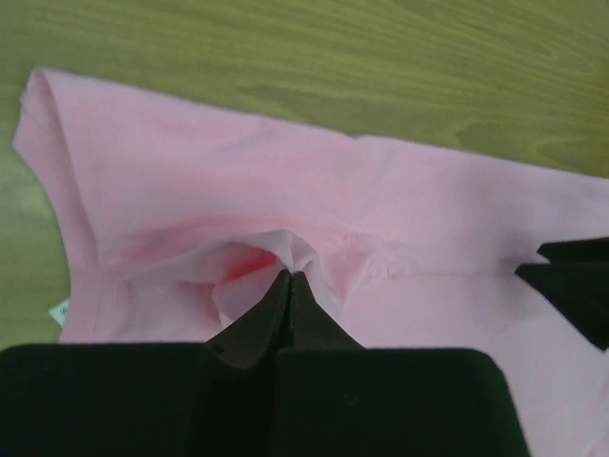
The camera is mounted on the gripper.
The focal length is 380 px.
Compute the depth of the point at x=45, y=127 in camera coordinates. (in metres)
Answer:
The camera is 0.194m from the point at x=45, y=127.
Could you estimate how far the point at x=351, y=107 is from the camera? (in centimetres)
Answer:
Somewhere near 27.3cm.
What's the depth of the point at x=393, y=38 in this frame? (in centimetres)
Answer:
The depth is 28.6cm.
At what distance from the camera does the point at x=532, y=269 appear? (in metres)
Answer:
0.290m or so.
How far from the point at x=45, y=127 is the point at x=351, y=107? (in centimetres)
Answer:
~19.0cm
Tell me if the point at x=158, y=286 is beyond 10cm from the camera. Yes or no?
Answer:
yes
